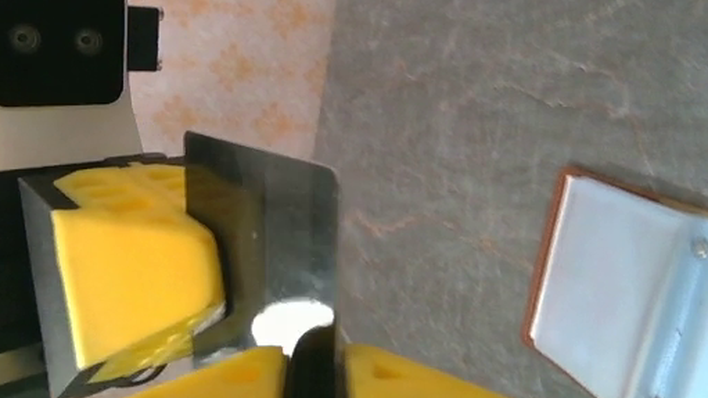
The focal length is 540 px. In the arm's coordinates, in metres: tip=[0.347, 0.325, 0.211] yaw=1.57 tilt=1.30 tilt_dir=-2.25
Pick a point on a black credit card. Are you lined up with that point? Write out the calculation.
Black credit card: pixel (269, 232)
Going straight down, the gripper lands at: (316, 368)
Gap right in the picture ≈ -0.001 m
Gap up in the picture ≈ 0.023 m
Picture right, in the arm's axes = (cos(yaw), sin(yaw)) = (cos(1.57), sin(1.57)) = (0.001, 1.000)
Picture up, in the arm's axes = (-sin(yaw), cos(yaw)) = (-1.000, 0.001)
Move = gap right * picture right + gap up * picture up = -0.001 * (0.001, 1.000) + 0.023 * (-1.000, 0.001) = (-0.023, -0.001) m
New position = tip + move = (0.347, 0.325) + (-0.023, -0.001) = (0.324, 0.324) m
Distance to move = sqrt((-0.023)^2 + (-0.001)^2) = 0.023 m
Lined up (within 0.02 m)? 0.023 >= 0.02, so no
